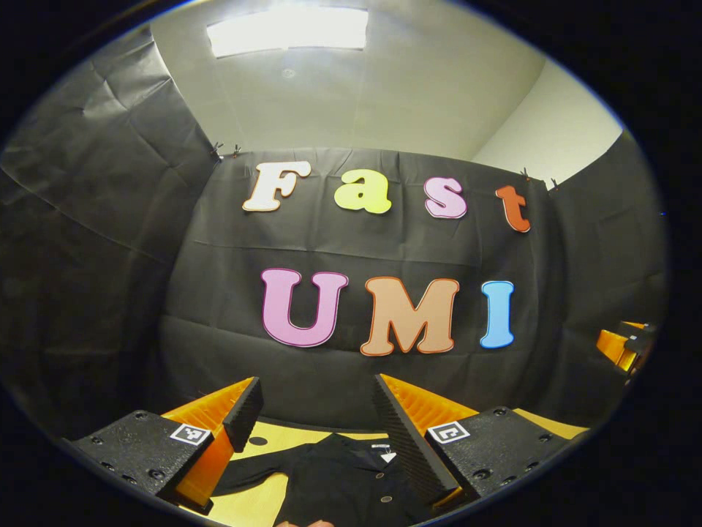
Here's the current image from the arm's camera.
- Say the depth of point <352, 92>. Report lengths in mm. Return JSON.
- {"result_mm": 1507}
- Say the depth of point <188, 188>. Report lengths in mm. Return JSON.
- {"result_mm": 803}
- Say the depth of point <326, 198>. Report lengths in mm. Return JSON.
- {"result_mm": 902}
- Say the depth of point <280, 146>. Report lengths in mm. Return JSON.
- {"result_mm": 2223}
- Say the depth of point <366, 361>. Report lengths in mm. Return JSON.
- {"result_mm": 692}
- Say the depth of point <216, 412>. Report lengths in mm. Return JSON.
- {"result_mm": 82}
